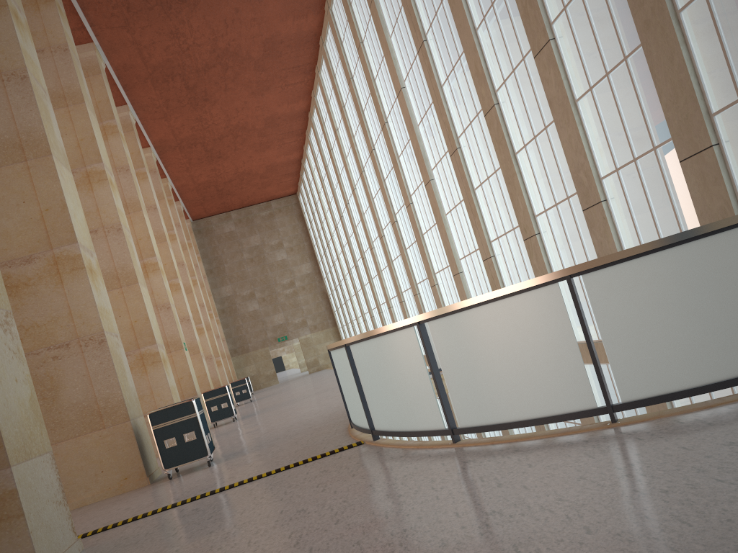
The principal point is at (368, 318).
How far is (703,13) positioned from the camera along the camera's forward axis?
9.37 metres

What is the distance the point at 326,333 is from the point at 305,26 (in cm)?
3473

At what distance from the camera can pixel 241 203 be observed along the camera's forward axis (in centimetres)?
6013

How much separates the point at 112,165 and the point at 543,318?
24818 millimetres

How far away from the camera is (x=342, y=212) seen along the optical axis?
139 feet

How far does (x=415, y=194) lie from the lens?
25.5m

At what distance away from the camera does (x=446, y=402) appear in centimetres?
839

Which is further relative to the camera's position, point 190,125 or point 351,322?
point 351,322

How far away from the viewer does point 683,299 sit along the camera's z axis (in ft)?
21.4

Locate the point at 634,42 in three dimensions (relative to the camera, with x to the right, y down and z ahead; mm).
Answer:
(4554, -4739, 10935)

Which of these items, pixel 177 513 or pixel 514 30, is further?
pixel 514 30

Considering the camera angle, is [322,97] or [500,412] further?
[322,97]

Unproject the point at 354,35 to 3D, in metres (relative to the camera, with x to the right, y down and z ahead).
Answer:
(-0.62, -11.94, 26.92)

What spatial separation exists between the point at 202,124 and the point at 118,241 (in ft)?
69.5

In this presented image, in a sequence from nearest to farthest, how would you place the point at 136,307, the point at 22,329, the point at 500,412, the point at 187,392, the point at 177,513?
the point at 500,412
the point at 177,513
the point at 22,329
the point at 136,307
the point at 187,392

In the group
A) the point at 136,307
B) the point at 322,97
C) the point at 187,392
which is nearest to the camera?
the point at 136,307

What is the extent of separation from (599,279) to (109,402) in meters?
11.1

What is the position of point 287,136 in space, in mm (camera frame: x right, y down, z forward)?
(-5870, -13176, 46174)

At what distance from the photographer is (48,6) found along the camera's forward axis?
20.9 m

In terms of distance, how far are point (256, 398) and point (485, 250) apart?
26593 millimetres

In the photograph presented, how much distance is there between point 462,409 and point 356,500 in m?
1.95

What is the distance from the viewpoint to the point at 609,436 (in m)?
6.47

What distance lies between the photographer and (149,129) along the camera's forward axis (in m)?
38.0
